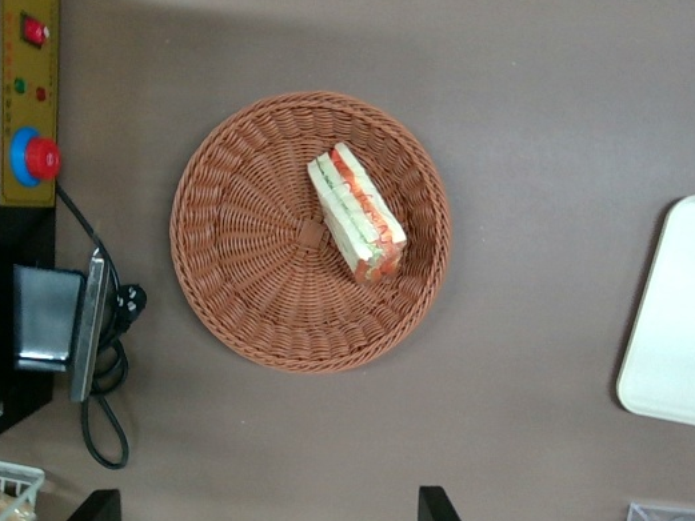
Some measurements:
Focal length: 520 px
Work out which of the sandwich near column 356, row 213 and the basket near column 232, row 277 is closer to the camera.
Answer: sandwich
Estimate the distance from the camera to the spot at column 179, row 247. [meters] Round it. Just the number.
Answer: 0.54
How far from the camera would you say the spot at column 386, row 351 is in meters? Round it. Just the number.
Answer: 0.55
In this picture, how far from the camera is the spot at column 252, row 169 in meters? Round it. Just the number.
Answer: 0.57
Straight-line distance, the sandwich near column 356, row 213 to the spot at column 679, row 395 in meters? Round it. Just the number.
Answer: 0.46
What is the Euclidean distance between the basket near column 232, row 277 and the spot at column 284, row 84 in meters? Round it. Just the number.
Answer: 0.22
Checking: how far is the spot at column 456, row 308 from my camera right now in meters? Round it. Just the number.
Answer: 0.61
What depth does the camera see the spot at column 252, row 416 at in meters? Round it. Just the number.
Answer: 0.61
